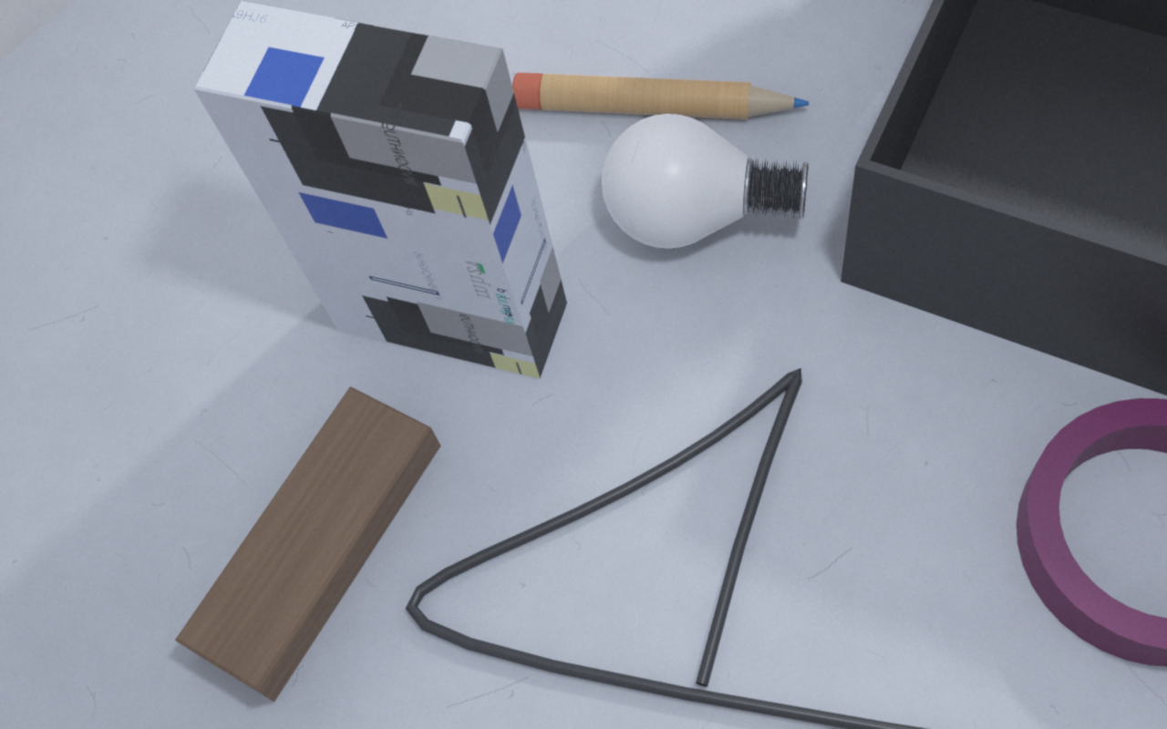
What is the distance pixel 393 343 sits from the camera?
1.922 ft

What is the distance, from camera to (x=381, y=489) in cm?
53.1

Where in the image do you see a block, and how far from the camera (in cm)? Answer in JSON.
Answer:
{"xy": [310, 543], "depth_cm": 52.4}

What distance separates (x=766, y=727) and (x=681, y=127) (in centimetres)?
24.5

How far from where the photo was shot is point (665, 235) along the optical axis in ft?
1.833

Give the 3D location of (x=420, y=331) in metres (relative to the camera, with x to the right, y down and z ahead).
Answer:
(-0.070, -0.014, 0.563)

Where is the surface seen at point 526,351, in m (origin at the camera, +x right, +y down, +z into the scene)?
(-0.024, -0.005, 0.547)

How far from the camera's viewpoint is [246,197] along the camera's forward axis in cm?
63.1

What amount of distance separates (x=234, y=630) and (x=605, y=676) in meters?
0.145

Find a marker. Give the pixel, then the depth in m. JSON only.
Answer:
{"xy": [647, 96], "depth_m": 0.612}

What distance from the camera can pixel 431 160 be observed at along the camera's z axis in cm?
43.1

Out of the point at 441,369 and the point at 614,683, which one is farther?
the point at 441,369

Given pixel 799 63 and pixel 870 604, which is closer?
pixel 870 604

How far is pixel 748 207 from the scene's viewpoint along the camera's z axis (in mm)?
562

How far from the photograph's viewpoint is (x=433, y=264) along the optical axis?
501 mm

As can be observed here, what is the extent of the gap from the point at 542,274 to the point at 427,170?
0.107 metres

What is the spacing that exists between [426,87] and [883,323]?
0.238 m

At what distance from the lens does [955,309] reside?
1.808ft
